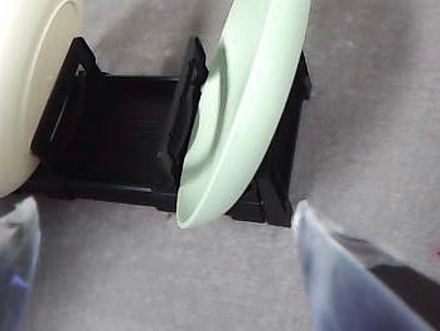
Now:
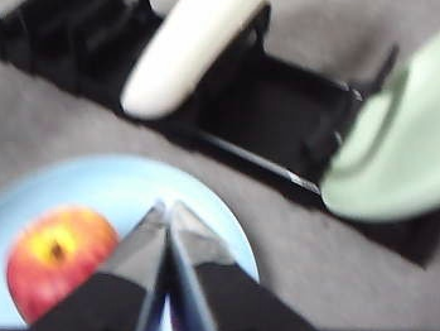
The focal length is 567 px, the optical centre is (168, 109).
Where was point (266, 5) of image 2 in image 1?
[76, 38]
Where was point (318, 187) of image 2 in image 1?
[176, 192]
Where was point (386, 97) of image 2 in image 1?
[216, 76]
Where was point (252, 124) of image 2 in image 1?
[116, 148]
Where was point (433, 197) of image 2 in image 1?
[219, 204]
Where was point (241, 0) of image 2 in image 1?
[12, 85]
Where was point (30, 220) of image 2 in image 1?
out of view
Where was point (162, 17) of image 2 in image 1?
hidden
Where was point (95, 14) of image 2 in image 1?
out of view
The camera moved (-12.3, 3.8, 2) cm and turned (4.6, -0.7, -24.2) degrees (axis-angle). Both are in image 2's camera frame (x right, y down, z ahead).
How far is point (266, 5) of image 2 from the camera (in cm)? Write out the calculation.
Same point in image 1: (76, 38)
Lens distortion: small
Corrected for the turn = (76, 38) rotated by (-4.6, 0.7, 24.2) degrees = (111, 53)
Disparity in x = 111 - 266 = -155 px
Pixels from centre = 111 - 168 = -57 px
Depth = (focal length × move right - pixels from centre × move ahead) / disparity = (567 × (-12.3) - (-57) × 2) / (-155) = (-6974.1 - (-114)) / (-155) = -6860.1 / (-155) = 44.3 cm
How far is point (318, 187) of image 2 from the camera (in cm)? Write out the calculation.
Same point in image 1: (176, 192)
Lens distortion: small
Corrected for the turn = (176, 192) rotated by (-4.6, 0.7, 24.2) degrees = (138, 235)
Disparity in x = 138 - 318 = -180 px
Pixels from centre = 138 - 168 = -30 px
Depth = (focal length × move right - pixels from centre × move ahead) / disparity = (567 × (-12.3) - (-30) × 2) / (-180) = (-6974.1 - (-60)) / (-180) = -6914.1 / (-180) = 38.4 cm
